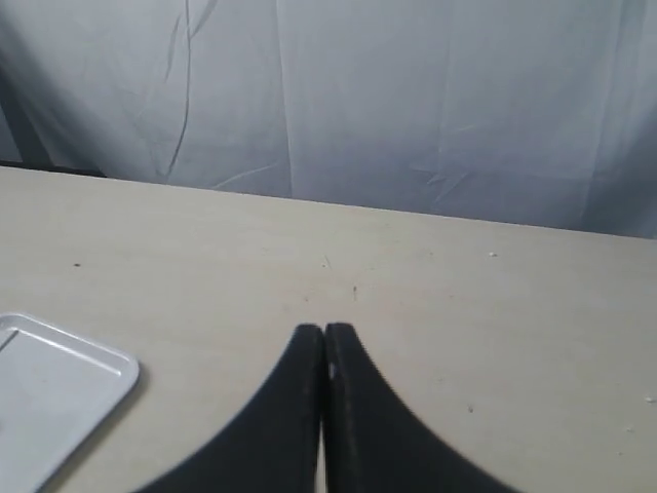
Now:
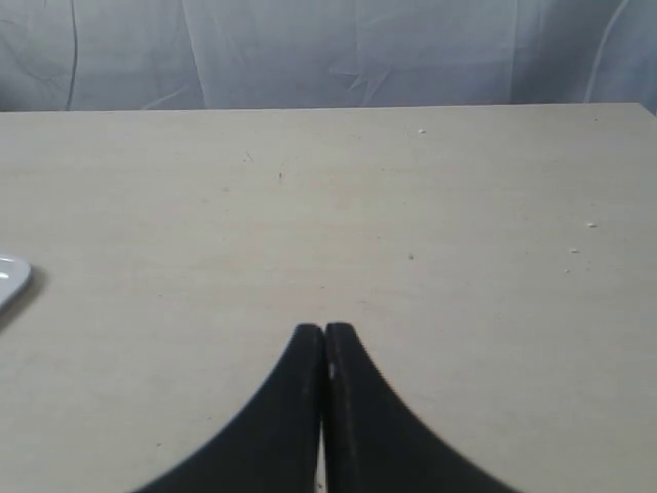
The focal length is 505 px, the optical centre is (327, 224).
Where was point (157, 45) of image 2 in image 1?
[256, 127]
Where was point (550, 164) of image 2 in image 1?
[616, 316]
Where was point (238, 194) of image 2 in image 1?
[316, 305]
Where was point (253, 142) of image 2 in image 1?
[333, 243]
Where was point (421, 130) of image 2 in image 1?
[492, 252]
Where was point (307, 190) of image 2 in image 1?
[378, 310]
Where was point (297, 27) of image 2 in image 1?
[385, 126]
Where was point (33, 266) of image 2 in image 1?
[140, 364]
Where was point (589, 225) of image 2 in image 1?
[645, 399]
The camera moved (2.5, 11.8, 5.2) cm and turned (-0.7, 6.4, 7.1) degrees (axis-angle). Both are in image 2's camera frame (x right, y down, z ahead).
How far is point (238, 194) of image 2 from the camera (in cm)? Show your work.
In image 1: (316, 305)
Lens distortion: small
Corrected for the turn = (316, 305) rotated by (0.7, -6.4, -7.1) degrees = (269, 304)
Shift in y = 304 − 194 = 110 px
Pixels from centre = 304 − 224 = 80 px
Depth = (focal length × move down − pixels from centre × move ahead) / shift = (505 × 11.8 − 80 × 5.2) / 110 = (5959 − 416) / 110 = 5543 / 110 = 50.4 cm
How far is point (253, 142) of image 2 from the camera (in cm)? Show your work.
In image 1: (333, 243)
Lens distortion: small
Corrected for the turn = (333, 243) rotated by (0.7, -6.4, -7.1) degrees = (279, 240)
Shift in y = 240 − 142 = 98 px
Pixels from centre = 240 − 224 = 16 px
Depth = (focal length × move down − pixels from centre × move ahead) / shift = (505 × 11.8 − 16 × 5.2) / 98 = (5959 − 83.2) / 98 = 5875.8 / 98 = 60.0 cm
